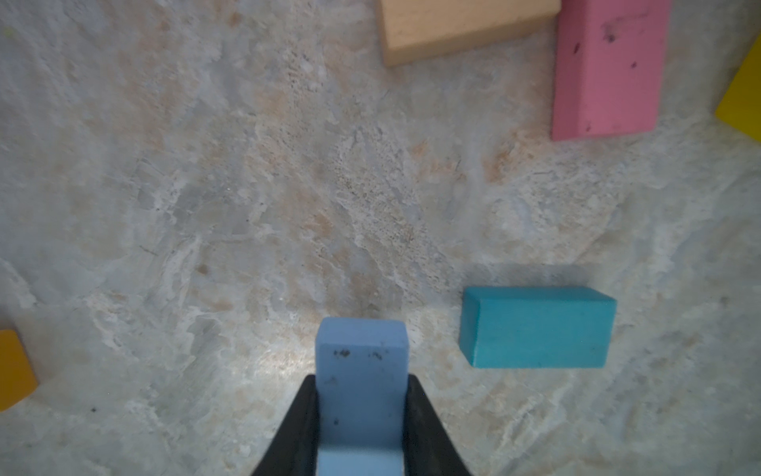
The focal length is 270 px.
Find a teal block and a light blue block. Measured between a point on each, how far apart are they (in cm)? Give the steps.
Teal block: at (535, 327), depth ≈ 11.2 cm
Light blue block: at (362, 358), depth ≈ 7.9 cm
Difference in the image plane ≈ 7.3 cm
Depth difference = 11.2 - 7.9 = 3.3 cm
Straight-line distance = sqrt(difference in the image plane^2 + depth difference^2) = sqrt(7.3^2 + 3.3^2) = 8.0 cm
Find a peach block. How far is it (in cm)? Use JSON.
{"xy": [461, 29], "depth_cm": 9.2}
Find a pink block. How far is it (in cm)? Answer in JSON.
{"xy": [609, 70], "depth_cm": 9.6}
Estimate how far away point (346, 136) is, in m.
0.11
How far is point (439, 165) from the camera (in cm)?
11.3
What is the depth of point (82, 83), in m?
0.10
